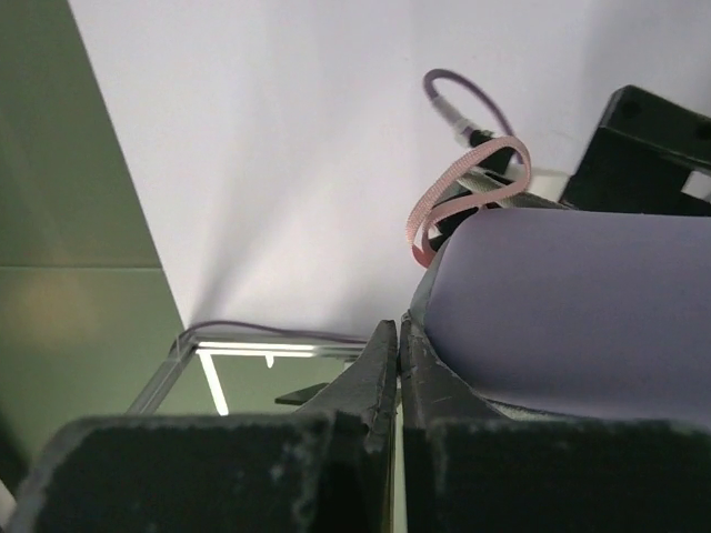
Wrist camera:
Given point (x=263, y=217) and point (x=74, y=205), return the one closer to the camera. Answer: Point (x=263, y=217)
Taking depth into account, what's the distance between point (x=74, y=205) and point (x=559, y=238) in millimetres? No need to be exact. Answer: About 1050 mm
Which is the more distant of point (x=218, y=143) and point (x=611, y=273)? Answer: Point (x=218, y=143)
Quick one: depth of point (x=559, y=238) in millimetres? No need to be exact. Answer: About 130 mm
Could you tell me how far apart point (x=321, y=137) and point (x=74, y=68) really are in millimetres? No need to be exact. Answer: About 438 mm
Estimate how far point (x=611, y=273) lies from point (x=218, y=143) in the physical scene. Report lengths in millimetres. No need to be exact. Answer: About 746 mm
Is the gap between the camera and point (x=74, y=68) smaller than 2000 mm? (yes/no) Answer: Yes
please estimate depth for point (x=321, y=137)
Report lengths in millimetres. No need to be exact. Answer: About 743 mm
